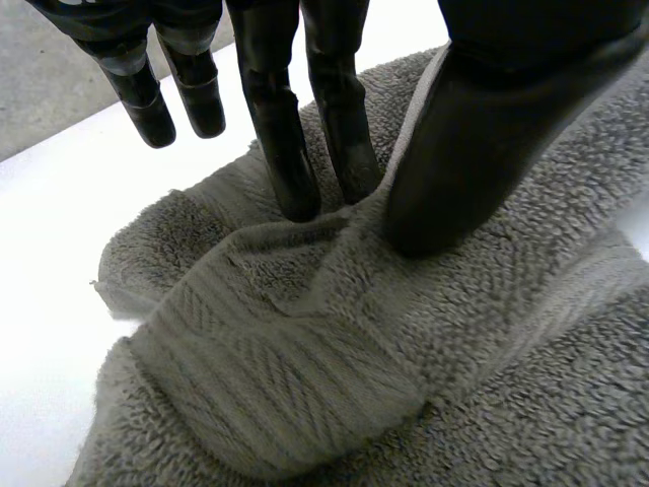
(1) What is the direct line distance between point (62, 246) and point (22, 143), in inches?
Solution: 10.5 inches
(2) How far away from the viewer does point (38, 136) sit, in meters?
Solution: 0.516 meters
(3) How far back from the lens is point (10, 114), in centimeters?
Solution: 49.2 centimeters
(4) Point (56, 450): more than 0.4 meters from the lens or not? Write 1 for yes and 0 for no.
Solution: 0
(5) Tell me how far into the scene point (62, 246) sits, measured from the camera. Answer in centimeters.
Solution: 34.3 centimeters
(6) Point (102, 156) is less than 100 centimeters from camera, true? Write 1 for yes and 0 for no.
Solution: 1
